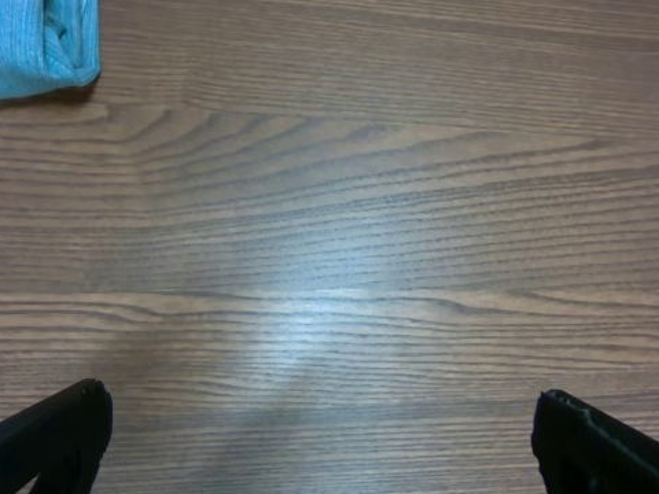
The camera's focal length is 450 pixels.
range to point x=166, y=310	10.5 inches
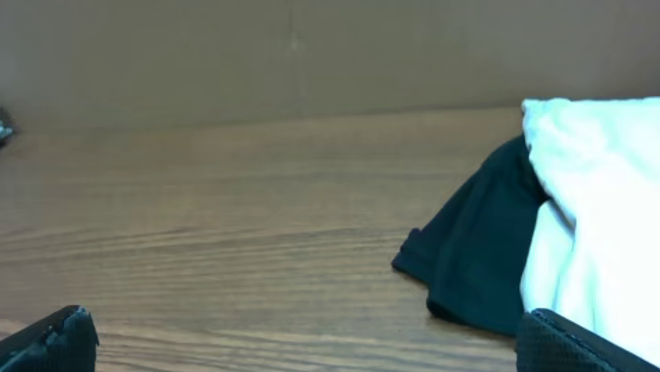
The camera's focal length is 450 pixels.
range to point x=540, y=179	14.2 inches
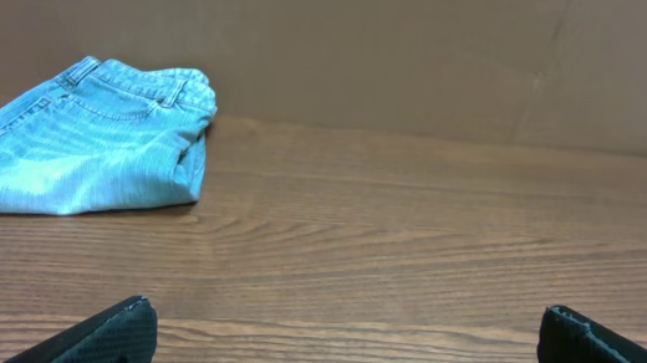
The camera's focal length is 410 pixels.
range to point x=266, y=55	21.9 inches
